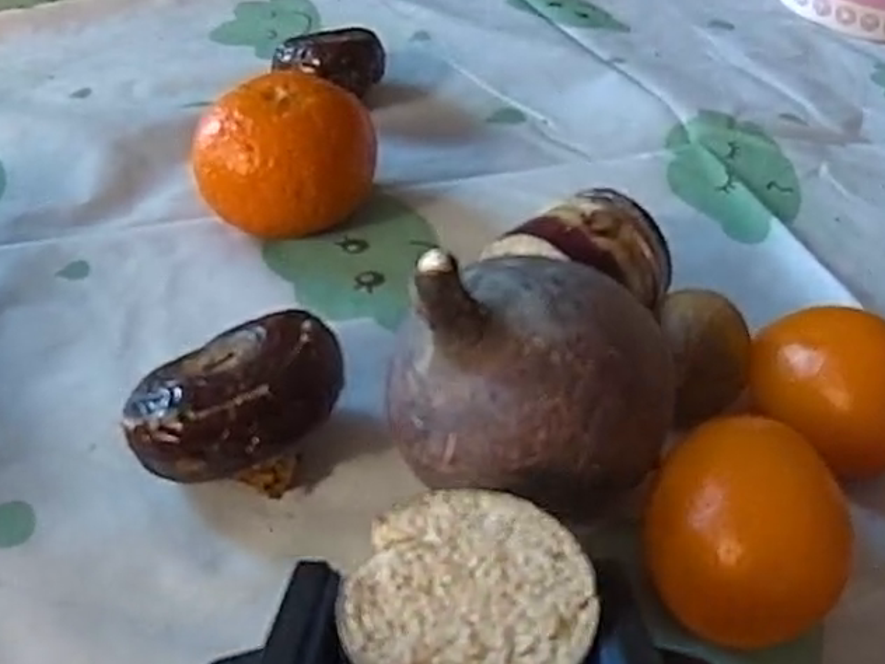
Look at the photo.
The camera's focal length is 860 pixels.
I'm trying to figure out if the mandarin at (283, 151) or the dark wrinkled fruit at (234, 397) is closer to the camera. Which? dark wrinkled fruit
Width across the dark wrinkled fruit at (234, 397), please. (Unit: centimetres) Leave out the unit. 3.9
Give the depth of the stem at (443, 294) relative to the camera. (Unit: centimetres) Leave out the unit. 12.2
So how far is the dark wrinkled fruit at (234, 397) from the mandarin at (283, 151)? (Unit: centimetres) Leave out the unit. 8.0
